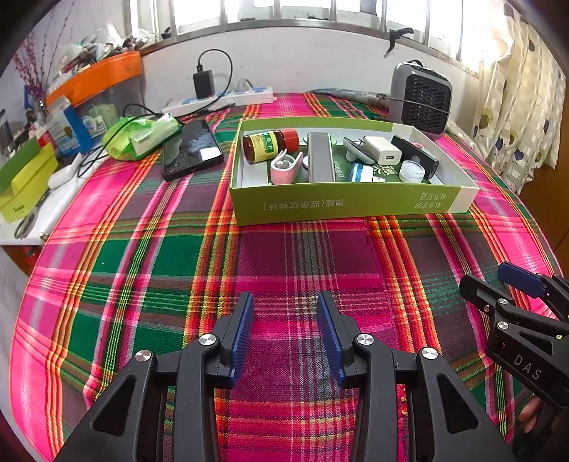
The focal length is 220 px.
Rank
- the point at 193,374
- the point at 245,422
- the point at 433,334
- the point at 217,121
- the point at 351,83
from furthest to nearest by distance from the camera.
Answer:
the point at 351,83, the point at 217,121, the point at 433,334, the point at 245,422, the point at 193,374

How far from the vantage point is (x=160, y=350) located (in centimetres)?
10.4

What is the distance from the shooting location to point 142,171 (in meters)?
0.235

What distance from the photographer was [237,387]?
9.4 cm

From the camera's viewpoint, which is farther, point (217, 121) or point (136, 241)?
point (217, 121)

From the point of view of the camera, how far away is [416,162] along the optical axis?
208mm

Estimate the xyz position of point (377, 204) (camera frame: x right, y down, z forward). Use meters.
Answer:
(0.073, -0.029, 0.158)

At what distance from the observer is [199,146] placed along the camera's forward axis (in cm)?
24.4

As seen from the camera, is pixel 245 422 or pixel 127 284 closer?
pixel 245 422

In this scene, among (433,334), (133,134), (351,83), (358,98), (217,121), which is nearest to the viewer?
(433,334)

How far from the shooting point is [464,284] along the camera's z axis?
0.117 meters

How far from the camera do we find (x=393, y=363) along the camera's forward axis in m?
0.061

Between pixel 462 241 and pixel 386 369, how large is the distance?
0.168m

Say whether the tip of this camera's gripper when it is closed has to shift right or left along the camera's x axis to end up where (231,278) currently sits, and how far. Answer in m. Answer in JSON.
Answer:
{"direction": "left", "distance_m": 0.033}

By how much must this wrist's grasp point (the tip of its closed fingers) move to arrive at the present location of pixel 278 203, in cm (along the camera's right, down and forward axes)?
(-0.4, -6.1, 1.8)

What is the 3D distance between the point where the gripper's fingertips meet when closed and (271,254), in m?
0.033

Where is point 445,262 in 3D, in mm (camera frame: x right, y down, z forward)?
(129, 17, 140)

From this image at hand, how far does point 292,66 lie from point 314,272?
0.543 meters

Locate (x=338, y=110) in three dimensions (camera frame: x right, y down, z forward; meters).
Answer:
(0.108, -0.257, 0.364)

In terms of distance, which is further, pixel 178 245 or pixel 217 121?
pixel 217 121

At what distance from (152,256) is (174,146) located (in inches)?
7.07

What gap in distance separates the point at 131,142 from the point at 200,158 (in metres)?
0.123

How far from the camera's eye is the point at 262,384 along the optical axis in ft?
0.313

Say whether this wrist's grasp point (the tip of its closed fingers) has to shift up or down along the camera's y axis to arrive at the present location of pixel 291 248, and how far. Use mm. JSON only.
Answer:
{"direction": "up", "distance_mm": 30}

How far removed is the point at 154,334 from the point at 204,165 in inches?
7.09

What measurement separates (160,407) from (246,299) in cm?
6.8

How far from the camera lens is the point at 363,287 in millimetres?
131
